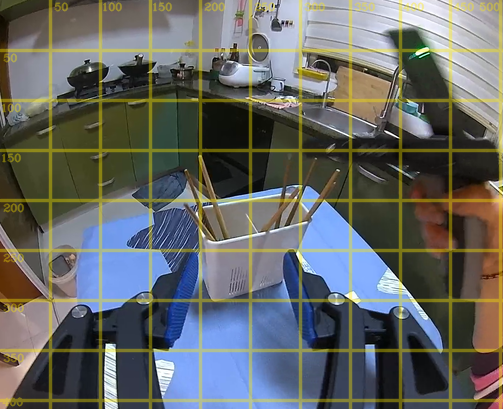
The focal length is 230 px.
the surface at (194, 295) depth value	35 centimetres.
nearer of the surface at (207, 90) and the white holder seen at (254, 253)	The white holder seen at (254, 253).
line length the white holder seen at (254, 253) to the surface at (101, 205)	164 centimetres.
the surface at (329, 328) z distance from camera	7 centimetres.
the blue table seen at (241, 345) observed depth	29 centimetres.
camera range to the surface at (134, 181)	159 centimetres.
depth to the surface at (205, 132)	139 centimetres.
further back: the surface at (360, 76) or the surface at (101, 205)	The surface at (101, 205).
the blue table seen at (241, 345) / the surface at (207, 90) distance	135 centimetres.
